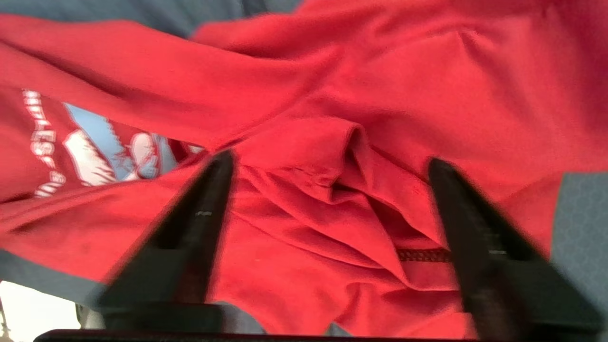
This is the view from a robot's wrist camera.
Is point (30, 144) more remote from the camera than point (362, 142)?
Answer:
yep
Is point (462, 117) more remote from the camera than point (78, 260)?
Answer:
nope
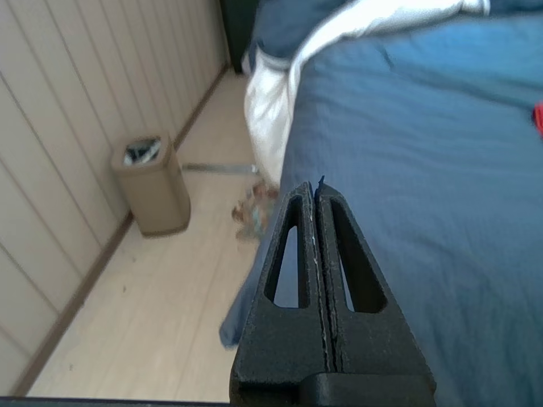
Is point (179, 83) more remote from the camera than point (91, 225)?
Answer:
yep
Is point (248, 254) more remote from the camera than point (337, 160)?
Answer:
yep
